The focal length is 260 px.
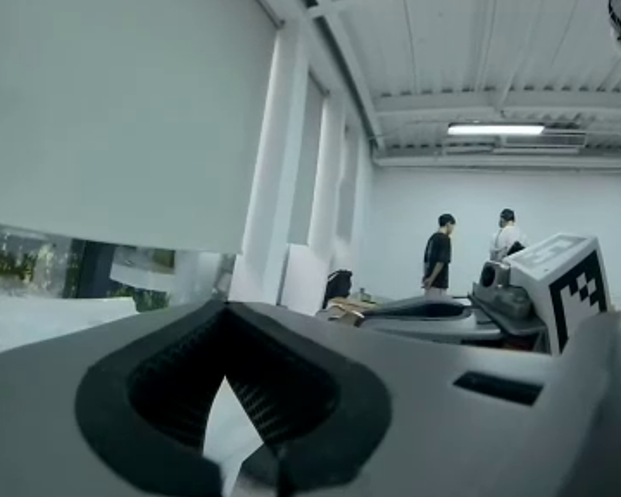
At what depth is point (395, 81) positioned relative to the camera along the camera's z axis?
2.609 m

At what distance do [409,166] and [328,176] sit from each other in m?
2.488

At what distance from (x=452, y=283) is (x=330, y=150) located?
9.939ft

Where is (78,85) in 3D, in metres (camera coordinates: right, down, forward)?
(-0.632, -0.433, 0.434)

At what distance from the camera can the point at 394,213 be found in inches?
168.98

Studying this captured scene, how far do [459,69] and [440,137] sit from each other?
1.492m

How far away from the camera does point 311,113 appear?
2.072 meters

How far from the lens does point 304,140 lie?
2007 millimetres

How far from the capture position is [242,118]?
3.920ft

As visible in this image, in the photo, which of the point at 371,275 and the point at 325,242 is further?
the point at 371,275

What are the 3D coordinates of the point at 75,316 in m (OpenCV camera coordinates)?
(-0.492, 0.190, 0.437)

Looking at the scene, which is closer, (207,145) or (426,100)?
(207,145)

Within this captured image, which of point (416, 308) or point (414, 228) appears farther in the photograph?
point (414, 228)

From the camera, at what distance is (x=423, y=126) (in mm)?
3472

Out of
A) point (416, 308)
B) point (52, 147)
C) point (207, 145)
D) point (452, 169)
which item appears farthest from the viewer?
point (452, 169)

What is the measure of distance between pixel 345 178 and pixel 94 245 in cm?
286.2

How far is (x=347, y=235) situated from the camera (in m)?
3.156

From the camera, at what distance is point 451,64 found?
2.228 metres

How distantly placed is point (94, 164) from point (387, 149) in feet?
14.103

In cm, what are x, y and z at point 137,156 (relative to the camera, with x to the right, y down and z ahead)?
(-56.8, -28.9, 69.5)

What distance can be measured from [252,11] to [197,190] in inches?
45.39

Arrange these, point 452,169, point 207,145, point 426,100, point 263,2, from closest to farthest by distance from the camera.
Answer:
point 207,145
point 263,2
point 426,100
point 452,169

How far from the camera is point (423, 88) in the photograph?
2.710m
